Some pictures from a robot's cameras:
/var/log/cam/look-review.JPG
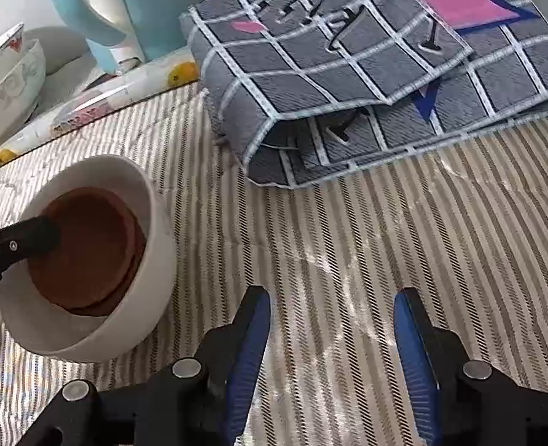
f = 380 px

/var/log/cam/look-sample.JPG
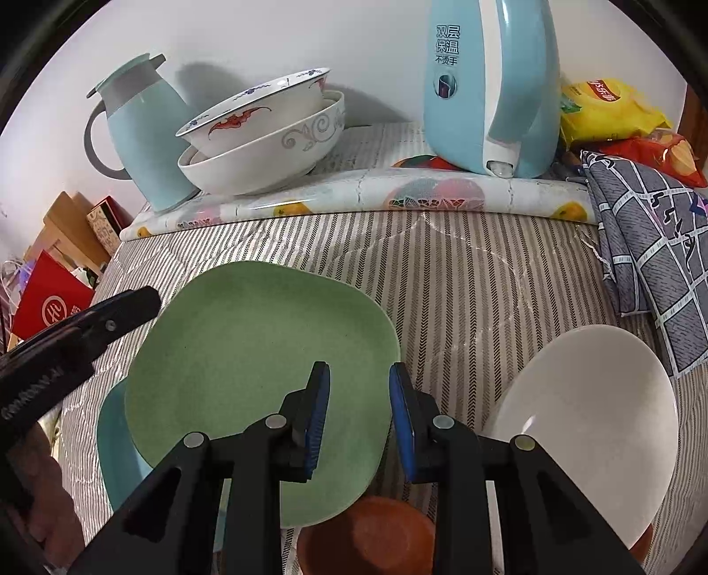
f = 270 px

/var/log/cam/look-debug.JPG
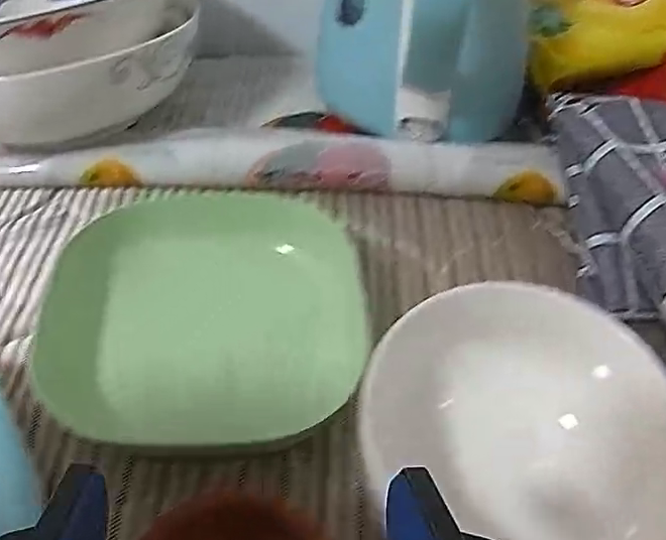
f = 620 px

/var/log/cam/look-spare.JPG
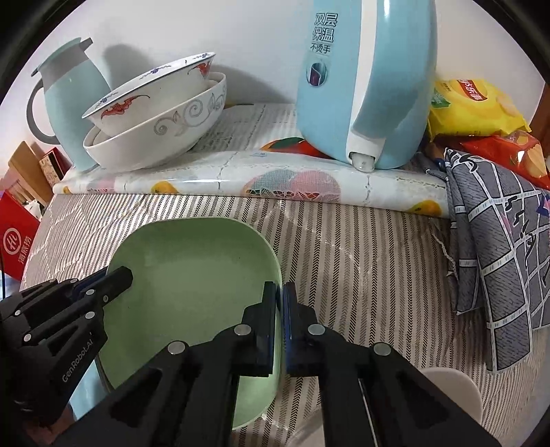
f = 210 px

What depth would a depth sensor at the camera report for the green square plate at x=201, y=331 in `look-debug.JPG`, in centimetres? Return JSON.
{"result_cm": 28.7}
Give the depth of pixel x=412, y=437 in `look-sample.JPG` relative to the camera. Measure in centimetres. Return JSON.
{"result_cm": 7.5}
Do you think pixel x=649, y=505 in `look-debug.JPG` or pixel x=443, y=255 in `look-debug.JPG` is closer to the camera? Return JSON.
{"result": "pixel x=649, y=505 in `look-debug.JPG`"}
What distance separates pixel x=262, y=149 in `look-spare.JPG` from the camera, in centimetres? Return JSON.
{"result_cm": 21.7}
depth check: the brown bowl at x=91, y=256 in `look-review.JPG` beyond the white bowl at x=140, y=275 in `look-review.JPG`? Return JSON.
{"result": true}
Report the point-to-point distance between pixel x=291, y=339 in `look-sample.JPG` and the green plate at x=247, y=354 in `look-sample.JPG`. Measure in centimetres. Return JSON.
{"result_cm": 3.2}
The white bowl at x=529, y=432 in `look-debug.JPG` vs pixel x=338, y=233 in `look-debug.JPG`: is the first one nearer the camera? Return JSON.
{"result": true}
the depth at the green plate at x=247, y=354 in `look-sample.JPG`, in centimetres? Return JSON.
{"result_cm": 16.8}
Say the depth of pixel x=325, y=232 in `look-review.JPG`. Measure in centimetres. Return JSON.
{"result_cm": 21.5}
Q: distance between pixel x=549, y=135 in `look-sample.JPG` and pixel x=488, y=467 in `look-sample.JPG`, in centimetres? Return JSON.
{"result_cm": 26.4}
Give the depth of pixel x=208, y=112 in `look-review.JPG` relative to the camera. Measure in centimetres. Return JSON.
{"result_cm": 29.6}
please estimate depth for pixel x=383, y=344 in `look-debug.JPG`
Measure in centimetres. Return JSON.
{"result_cm": 21.0}
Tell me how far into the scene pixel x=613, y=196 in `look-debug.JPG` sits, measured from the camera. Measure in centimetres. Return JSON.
{"result_cm": 29.8}
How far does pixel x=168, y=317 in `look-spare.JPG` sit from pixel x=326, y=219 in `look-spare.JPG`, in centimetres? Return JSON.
{"result_cm": 15.1}
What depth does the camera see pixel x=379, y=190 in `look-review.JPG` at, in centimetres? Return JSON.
{"result_cm": 21.8}
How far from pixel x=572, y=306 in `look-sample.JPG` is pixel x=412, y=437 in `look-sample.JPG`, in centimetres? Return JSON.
{"result_cm": 16.3}
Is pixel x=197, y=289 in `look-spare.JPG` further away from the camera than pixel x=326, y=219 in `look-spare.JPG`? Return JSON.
{"result": false}
